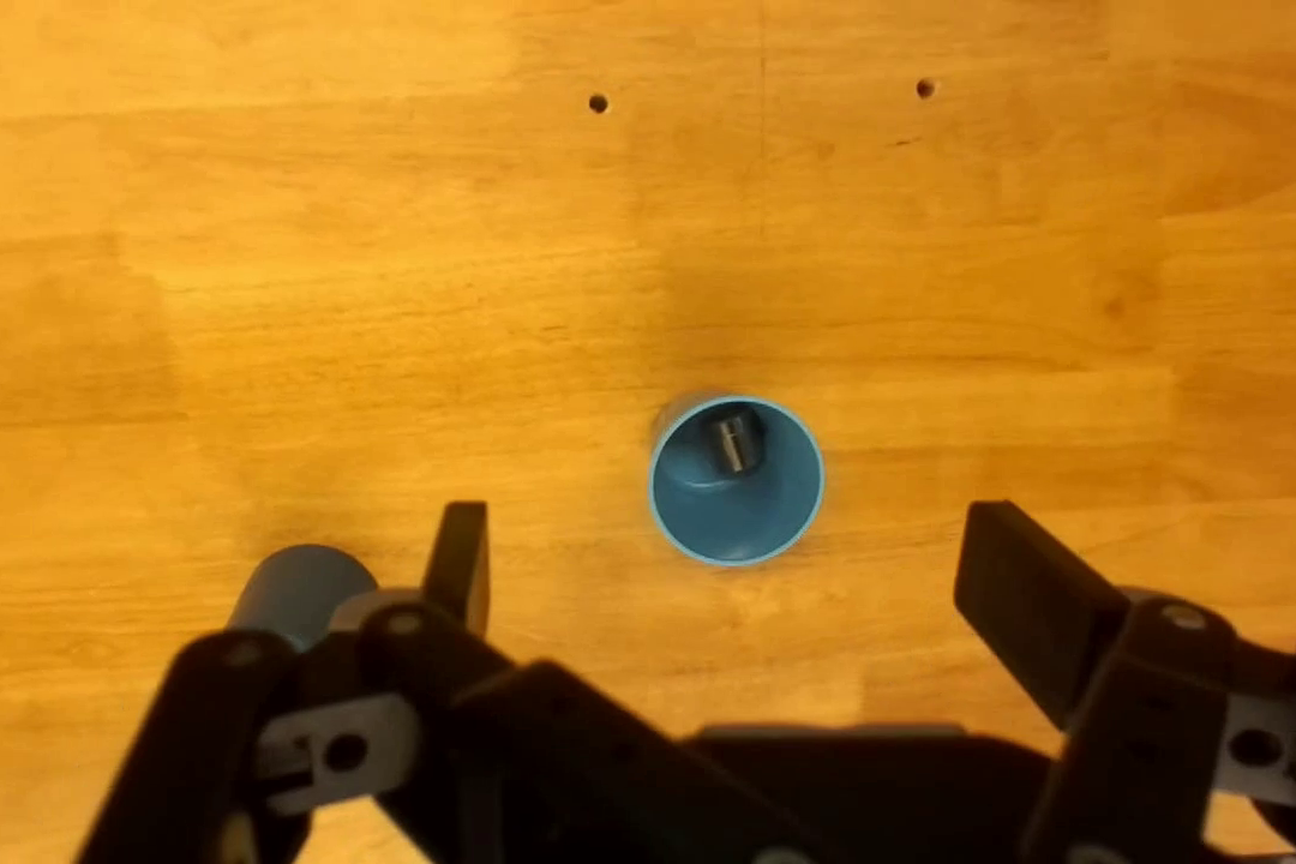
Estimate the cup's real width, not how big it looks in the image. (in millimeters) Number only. 90
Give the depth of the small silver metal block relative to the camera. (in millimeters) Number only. 449
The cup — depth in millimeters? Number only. 432
